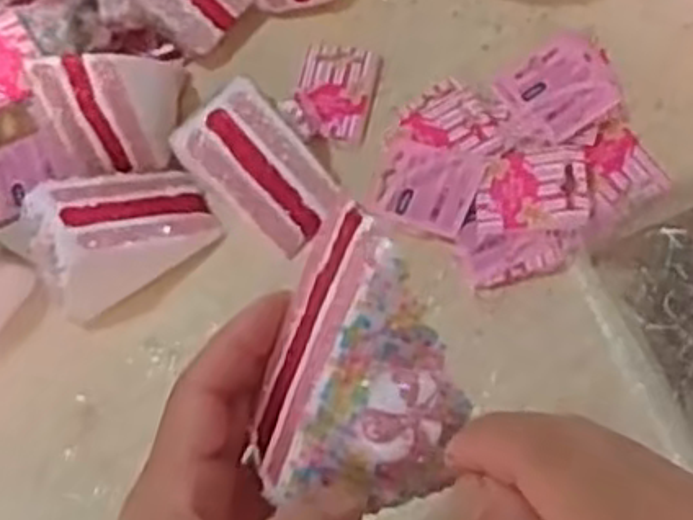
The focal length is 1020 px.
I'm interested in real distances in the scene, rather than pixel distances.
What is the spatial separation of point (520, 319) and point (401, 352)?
0.250 metres

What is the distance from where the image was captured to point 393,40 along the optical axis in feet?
2.060

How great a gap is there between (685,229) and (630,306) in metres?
0.054

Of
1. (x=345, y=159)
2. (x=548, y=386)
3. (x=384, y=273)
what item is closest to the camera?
(x=384, y=273)

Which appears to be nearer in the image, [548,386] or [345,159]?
[548,386]

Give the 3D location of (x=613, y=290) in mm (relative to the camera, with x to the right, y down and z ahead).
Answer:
(143, 17, 535)

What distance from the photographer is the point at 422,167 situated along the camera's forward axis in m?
0.571

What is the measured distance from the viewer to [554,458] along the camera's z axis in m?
0.251

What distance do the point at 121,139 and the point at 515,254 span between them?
22.4cm

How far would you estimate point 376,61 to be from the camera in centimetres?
61.6

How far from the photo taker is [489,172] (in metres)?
0.558

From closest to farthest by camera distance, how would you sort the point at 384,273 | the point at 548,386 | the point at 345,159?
1. the point at 384,273
2. the point at 548,386
3. the point at 345,159

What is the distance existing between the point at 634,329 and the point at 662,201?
7.7 cm

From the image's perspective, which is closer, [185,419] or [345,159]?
[185,419]

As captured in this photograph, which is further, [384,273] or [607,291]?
[607,291]

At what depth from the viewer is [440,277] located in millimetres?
554

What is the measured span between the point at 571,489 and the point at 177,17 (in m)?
0.447

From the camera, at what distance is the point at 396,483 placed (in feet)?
1.067

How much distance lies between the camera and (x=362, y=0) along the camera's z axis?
0.643 metres

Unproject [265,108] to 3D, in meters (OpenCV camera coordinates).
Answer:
(-0.043, -0.083, 0.566)

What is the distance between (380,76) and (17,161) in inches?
8.61

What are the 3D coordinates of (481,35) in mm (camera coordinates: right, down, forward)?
(83, -138, 617)

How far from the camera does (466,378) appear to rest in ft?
1.747
